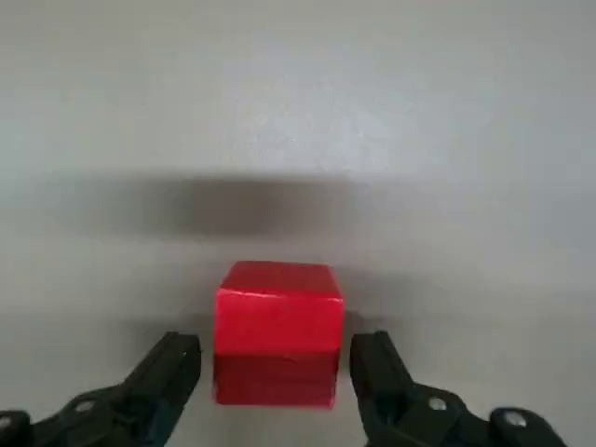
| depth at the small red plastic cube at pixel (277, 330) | 5.2 in. |
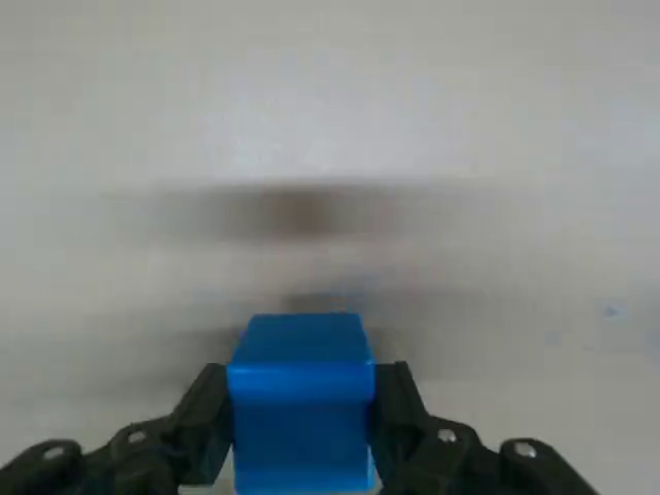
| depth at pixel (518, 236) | 8.7 in. |
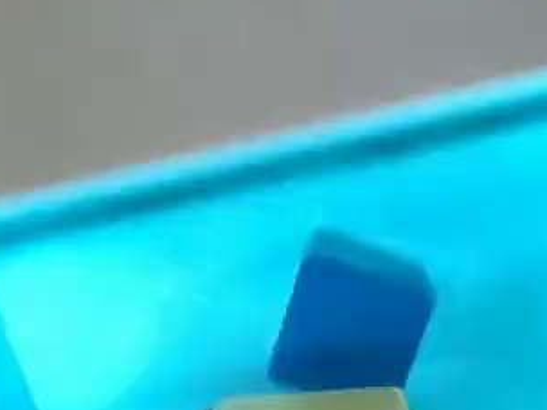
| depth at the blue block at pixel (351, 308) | 9.4 in. |
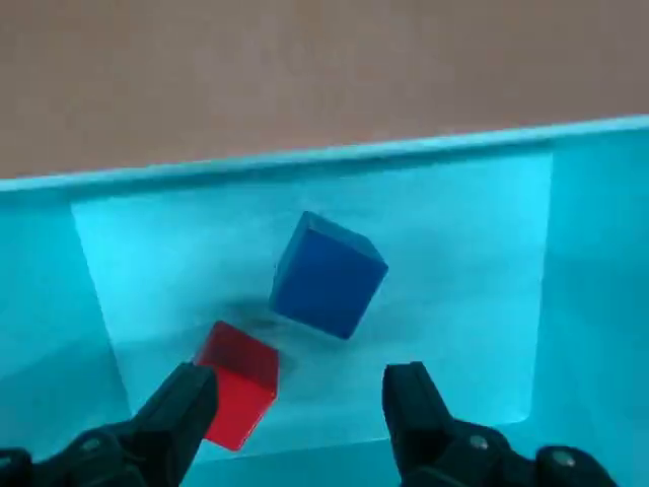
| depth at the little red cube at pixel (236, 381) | 8.4 in. |
